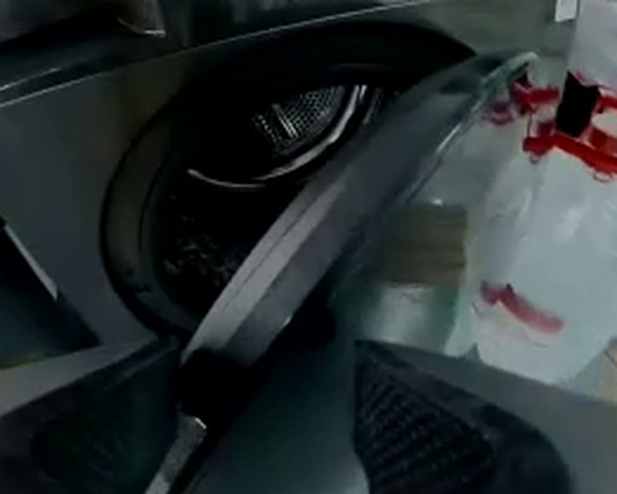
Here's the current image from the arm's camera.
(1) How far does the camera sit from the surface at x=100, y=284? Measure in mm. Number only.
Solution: 342
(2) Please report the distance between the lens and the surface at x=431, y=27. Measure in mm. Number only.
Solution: 231
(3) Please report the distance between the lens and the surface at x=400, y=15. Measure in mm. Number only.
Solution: 218
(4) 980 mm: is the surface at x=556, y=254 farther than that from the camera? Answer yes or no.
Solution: No.
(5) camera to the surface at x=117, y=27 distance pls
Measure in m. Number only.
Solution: 0.174
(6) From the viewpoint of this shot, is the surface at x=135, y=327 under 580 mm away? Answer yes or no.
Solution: Yes.
